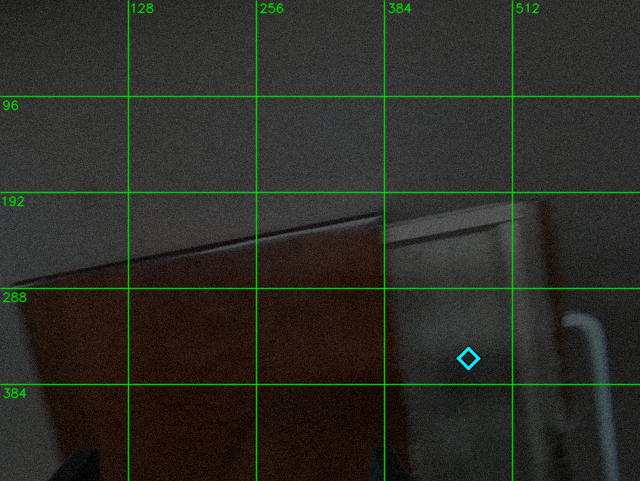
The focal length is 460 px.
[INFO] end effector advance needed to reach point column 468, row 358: 181 millimetres
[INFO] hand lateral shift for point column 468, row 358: right by 164 millimetres
